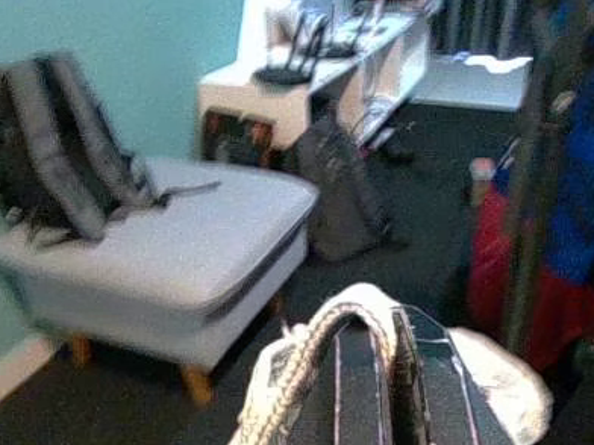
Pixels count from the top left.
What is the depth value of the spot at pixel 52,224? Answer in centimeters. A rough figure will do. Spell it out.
One hundred fourteen centimetres.
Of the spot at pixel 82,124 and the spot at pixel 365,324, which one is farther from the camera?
The spot at pixel 82,124.
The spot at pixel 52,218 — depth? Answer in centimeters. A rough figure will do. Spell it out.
One hundred fourteen centimetres.
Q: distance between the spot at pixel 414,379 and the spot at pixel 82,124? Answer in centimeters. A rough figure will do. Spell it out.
One hundred twenty-one centimetres.
